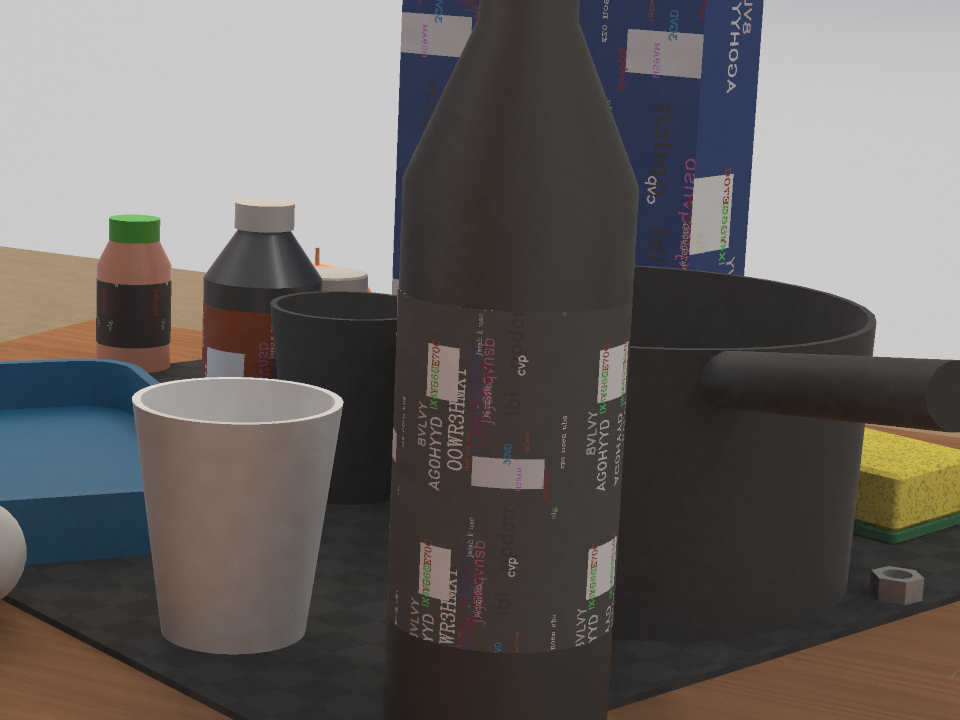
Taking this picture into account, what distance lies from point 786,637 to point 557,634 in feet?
0.574

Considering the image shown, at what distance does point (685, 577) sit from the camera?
0.787 meters

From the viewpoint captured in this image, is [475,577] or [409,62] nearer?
[475,577]

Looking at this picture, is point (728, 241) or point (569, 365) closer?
point (569, 365)

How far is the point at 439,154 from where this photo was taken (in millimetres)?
638

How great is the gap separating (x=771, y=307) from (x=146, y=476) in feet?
1.045

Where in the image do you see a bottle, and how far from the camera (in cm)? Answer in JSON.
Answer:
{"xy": [134, 295], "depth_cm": 120.7}

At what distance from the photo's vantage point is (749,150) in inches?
42.52

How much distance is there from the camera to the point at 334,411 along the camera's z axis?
29.63 inches

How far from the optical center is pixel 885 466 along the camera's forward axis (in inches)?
37.06

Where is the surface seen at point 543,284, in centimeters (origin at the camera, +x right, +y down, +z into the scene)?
(1.9, -2.3, 63.0)

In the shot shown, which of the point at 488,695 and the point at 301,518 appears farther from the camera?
the point at 301,518

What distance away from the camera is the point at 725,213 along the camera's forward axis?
42.11 inches

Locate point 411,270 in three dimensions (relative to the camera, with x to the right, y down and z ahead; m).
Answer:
(-0.022, -0.028, 0.649)

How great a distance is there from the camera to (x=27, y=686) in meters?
0.724

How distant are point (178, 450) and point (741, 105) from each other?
443 millimetres

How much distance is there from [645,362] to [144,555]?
24.2 centimetres

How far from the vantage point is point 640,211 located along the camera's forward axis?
1.060 meters
